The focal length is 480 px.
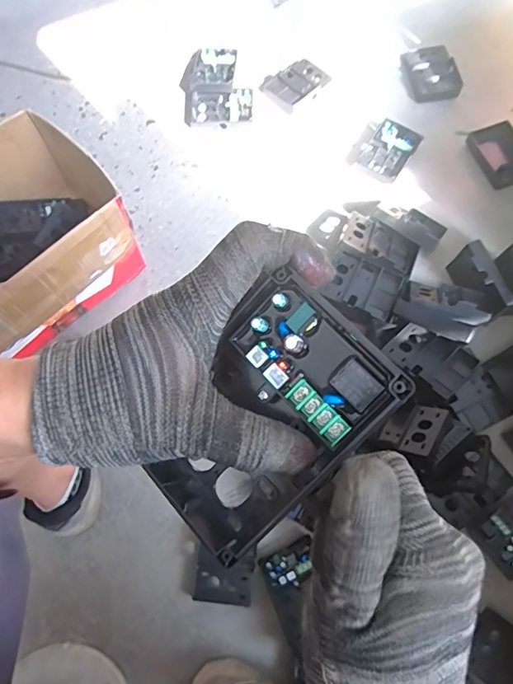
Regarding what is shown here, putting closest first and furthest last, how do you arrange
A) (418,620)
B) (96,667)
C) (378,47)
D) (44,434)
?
(418,620) → (44,434) → (96,667) → (378,47)

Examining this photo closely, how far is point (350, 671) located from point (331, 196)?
81.2 centimetres

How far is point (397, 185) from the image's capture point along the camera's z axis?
886 millimetres

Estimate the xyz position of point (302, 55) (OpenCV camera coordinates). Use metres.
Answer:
(0.093, -0.582, 0.967)

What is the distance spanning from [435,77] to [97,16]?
0.700 m

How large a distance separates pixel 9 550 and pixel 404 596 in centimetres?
39.1

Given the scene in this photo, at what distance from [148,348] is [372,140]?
83.4 centimetres

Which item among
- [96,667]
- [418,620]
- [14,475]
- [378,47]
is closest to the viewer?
[418,620]

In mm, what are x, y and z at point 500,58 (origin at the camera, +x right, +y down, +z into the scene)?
(507, -589, 991)

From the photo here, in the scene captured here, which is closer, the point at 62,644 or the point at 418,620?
the point at 418,620

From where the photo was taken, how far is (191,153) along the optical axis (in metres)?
0.907

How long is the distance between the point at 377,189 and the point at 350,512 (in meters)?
0.803

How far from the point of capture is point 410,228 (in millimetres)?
807

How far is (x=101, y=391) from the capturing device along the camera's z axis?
20.4cm

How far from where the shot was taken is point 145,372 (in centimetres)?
20.6

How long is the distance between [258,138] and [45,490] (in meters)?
0.702

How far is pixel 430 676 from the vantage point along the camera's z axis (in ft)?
0.601

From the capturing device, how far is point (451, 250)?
870 millimetres

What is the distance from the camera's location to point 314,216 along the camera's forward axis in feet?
2.901

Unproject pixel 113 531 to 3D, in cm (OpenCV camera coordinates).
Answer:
(-21.5, 28.4, 71.5)

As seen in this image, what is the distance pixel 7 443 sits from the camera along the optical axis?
0.694ft

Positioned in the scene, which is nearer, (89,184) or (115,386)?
(115,386)
